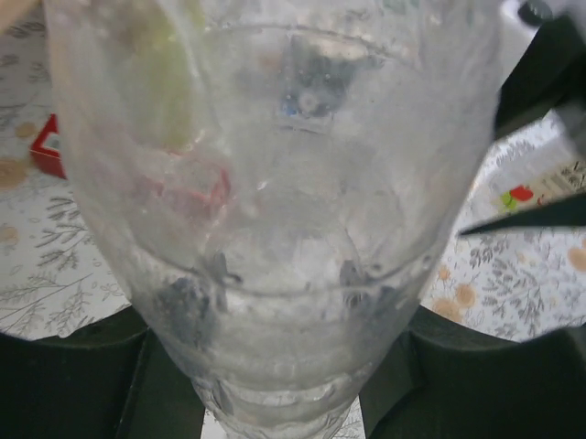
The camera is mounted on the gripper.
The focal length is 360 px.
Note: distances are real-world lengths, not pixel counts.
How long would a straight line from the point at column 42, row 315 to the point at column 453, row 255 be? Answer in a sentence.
It comes to 18.1 inches.
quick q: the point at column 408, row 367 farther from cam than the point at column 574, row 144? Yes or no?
no
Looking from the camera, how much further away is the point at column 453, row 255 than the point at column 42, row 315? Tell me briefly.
Around 5.5 inches, I think.
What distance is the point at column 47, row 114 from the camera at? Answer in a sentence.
It's about 15.6 inches away.
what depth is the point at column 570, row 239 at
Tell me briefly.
Somewhere near 20.8 inches.
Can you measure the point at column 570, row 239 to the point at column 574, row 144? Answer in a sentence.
The distance is about 16.4 inches.
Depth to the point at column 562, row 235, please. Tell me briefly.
20.8 inches or so.
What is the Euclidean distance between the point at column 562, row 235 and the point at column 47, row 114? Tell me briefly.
Just about 27.8 inches.
